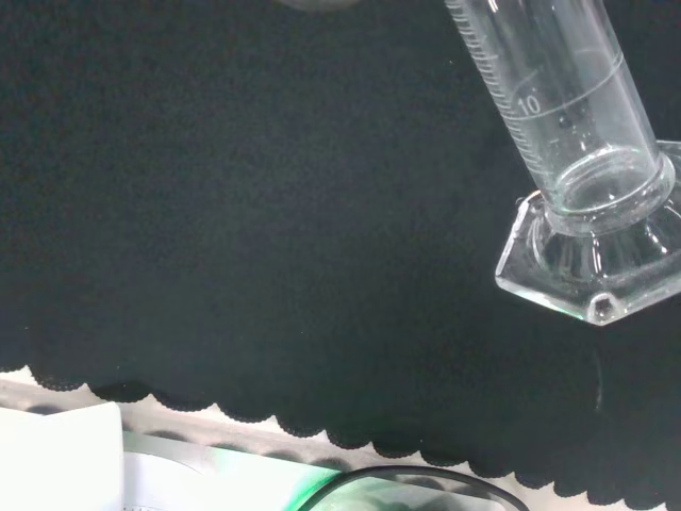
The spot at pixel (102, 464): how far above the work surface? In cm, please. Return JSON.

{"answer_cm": 3.0}

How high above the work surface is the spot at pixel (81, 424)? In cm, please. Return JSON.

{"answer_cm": 1.5}

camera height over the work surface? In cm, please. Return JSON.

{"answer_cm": 29.5}

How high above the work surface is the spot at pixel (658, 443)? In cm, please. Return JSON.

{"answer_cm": 0.0}

